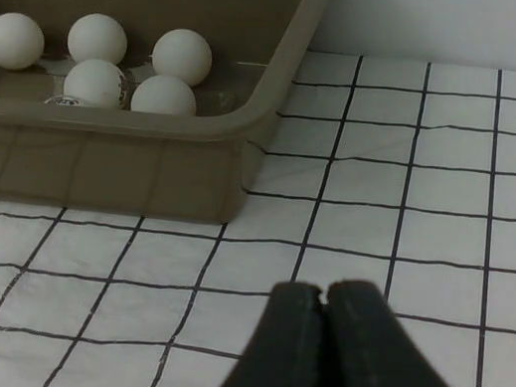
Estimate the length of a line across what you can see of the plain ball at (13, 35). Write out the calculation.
Physical size ≈ 4.0 cm
Edges: (13, 13), (13, 70)
Apparent size = 70 − 13 = 57 px
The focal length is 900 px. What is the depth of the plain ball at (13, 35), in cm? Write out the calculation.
Distance = focal length × physical size ÷ apparent size = 900 × 4.0 ÷ 57 = 63.2 cm
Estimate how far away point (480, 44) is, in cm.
61.8
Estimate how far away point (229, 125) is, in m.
0.426
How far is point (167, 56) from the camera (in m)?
0.593
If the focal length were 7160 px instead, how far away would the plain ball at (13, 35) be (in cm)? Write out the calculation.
Distance = focal length × physical size ÷ apparent size = 7160 × 4.0 ÷ 57 = 502.5 cm
